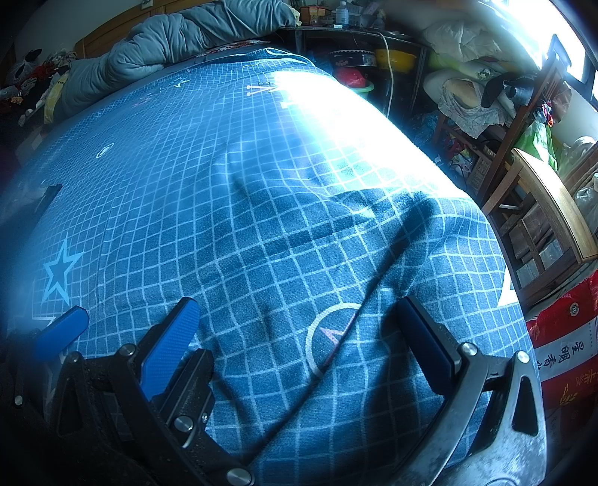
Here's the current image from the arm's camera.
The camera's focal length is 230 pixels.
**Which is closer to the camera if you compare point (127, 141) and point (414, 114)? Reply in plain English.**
The nearer one is point (127, 141).

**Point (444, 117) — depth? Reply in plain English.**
About 84.2 cm from the camera.

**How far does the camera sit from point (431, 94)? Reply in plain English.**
It's roughly 90.4 cm from the lens.

